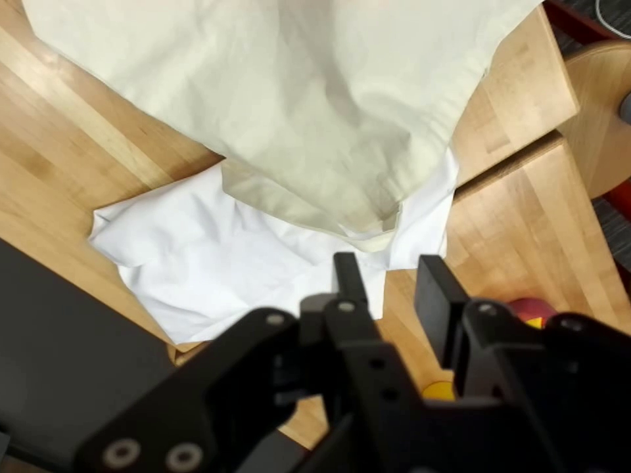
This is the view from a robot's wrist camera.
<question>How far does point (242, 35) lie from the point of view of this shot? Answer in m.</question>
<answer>~0.412 meters</answer>
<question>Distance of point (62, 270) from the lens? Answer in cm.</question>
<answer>~57.6 centimeters</answer>
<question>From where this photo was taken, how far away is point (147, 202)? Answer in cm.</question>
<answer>~51.2 centimeters</answer>
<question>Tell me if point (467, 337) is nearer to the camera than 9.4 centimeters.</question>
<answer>nope</answer>
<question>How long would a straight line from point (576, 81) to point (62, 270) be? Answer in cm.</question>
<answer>~90.3 centimeters</answer>
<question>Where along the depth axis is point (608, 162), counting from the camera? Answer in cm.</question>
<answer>~101.4 centimeters</answer>
